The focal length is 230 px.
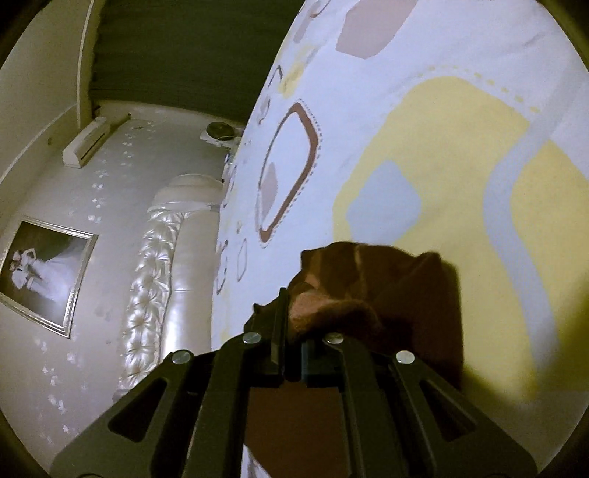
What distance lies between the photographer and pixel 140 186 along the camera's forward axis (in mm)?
1611

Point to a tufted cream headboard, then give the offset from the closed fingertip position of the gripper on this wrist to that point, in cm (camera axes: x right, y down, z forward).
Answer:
(154, 279), offset (-81.9, 20.5, 99.0)

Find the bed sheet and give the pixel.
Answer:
(423, 147)

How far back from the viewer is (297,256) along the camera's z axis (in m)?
0.27

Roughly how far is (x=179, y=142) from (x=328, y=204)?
2427 mm

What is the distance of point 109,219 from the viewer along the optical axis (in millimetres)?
1357

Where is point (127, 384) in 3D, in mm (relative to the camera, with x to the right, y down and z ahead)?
(-849, 741, 724)

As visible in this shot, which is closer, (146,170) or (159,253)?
(159,253)

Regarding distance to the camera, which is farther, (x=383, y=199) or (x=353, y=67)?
(x=353, y=67)

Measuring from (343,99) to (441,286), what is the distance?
0.741 ft

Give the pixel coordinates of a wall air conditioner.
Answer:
[86,141]

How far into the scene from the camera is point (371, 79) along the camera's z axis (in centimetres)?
17.3

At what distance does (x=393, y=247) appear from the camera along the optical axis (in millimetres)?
134

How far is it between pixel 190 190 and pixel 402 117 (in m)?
1.60

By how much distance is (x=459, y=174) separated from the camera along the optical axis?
3.72 inches

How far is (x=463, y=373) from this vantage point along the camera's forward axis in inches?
2.82

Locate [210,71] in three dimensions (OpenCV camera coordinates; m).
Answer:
(-0.874, -1.731, 1.746)

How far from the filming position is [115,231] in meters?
1.34

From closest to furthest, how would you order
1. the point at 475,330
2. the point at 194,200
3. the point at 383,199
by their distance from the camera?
the point at 475,330 → the point at 383,199 → the point at 194,200

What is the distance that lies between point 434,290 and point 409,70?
16.5cm
